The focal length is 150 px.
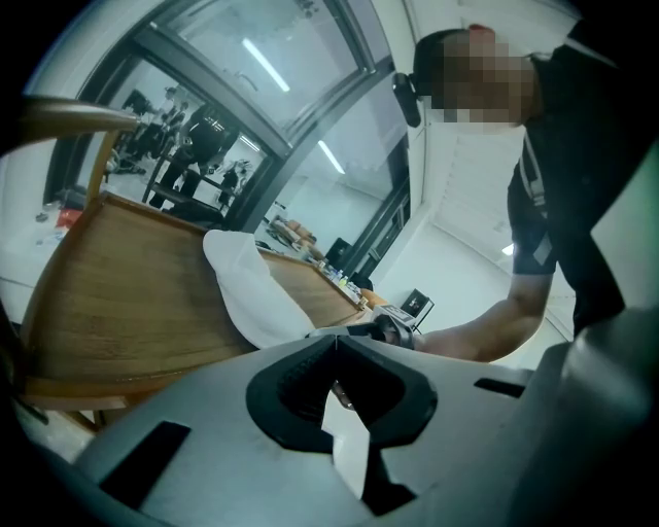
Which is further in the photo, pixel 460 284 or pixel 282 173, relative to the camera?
pixel 460 284

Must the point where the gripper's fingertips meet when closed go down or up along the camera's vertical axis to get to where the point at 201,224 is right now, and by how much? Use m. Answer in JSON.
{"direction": "up", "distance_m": 0.218}

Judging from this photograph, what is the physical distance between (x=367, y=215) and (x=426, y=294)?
96.39 inches

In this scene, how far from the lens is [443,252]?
327.7 cm

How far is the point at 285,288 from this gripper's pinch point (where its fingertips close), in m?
0.258

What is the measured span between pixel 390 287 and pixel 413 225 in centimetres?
152.8

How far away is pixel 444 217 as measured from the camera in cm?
328.7

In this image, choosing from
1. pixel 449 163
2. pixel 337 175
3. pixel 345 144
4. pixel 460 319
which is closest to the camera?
pixel 345 144

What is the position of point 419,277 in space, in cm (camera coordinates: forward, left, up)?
(338.5, -207.2, -37.5)

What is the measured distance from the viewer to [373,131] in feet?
4.301

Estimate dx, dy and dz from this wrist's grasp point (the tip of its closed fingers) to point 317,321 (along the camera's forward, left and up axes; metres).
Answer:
(0.201, 0.038, -0.073)

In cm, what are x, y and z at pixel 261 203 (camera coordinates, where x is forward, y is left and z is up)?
(71.3, 35.7, 29.4)

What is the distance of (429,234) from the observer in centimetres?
345.1

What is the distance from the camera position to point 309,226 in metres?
1.666

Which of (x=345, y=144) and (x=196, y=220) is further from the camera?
(x=345, y=144)

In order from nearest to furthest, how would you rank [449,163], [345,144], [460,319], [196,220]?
[196,220]
[345,144]
[449,163]
[460,319]

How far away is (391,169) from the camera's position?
6.325 feet

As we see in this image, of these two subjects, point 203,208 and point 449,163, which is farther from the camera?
point 449,163

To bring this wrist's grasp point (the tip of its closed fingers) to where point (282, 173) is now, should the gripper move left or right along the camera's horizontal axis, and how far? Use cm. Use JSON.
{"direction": "left", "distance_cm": 25.6}

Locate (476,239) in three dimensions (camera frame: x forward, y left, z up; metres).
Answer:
(2.922, -3.467, 0.538)

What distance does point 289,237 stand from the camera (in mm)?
1558

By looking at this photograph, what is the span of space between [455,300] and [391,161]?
10.836 feet

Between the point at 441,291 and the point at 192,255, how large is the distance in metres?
4.125

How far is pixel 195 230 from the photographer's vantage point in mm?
242

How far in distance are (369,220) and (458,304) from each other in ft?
9.700

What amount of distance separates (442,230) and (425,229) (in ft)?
1.402

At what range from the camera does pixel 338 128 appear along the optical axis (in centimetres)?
111.0
